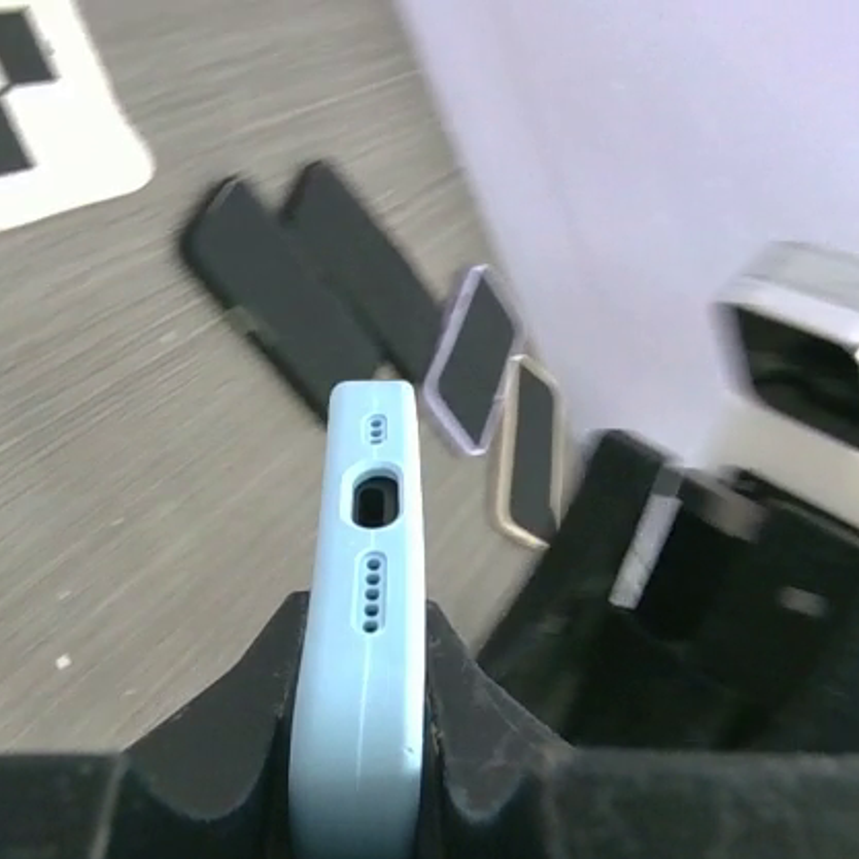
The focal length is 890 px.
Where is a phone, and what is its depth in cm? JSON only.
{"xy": [355, 761], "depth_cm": 8.3}
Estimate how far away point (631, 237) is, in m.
0.725
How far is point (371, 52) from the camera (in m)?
0.653
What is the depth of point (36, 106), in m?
0.420
